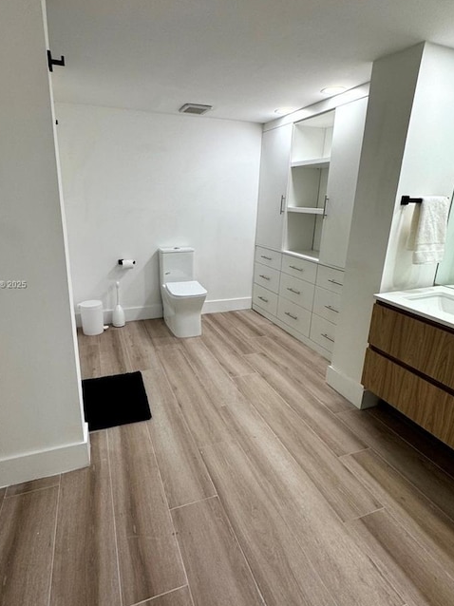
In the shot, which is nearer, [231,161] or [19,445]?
[19,445]

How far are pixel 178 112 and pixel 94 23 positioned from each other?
5.52 feet

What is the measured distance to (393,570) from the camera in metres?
1.37

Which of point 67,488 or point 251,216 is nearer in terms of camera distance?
point 67,488

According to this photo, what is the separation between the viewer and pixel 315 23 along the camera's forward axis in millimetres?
1444

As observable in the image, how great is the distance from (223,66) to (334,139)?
1.11 meters

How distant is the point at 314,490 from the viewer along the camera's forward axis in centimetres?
167

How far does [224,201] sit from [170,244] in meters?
0.80

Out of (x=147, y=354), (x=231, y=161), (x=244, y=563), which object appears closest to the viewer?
(x=244, y=563)

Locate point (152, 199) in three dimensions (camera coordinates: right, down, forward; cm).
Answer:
(-81, -111, 327)

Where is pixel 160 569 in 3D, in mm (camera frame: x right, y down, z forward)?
(-265, 1025, 1276)

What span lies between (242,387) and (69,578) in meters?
1.49

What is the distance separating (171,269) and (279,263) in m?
1.19

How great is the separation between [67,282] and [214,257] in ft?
8.14

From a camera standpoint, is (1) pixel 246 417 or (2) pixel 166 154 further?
(2) pixel 166 154

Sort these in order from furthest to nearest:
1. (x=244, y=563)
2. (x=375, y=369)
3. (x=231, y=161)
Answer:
(x=231, y=161), (x=375, y=369), (x=244, y=563)

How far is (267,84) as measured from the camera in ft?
7.35

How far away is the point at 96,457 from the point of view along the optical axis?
176 centimetres

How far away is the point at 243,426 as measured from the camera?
206 cm

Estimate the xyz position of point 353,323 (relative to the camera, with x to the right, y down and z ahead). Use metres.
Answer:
(0.87, 0.13, 2.29)

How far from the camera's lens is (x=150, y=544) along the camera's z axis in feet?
4.44

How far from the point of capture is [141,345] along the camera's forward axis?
9.90 ft

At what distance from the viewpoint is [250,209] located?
375 centimetres
